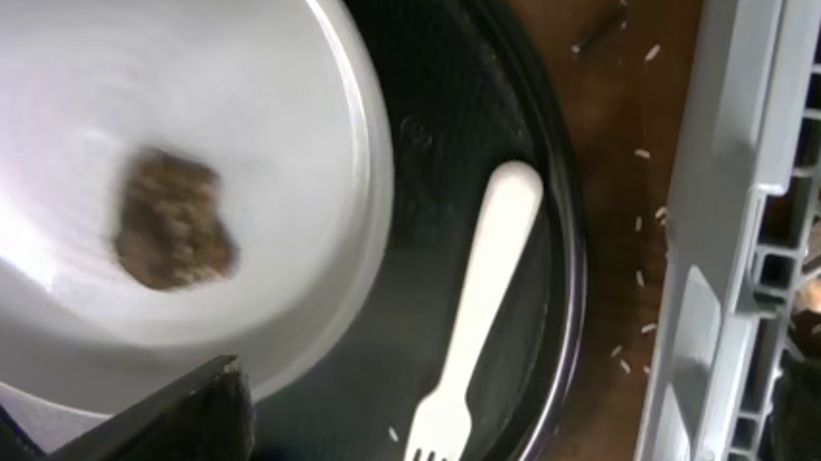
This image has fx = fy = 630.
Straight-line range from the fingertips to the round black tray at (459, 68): 17.4 cm.
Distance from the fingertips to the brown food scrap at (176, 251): 22.3 cm.
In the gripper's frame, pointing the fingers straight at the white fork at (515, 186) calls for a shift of 0.4 cm to the right and 4.1 cm down.
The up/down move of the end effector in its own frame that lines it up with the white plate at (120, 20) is 2.0 cm up.
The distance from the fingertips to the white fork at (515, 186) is 15.7 cm.
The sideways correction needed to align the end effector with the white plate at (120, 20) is 15.4 cm to the left.
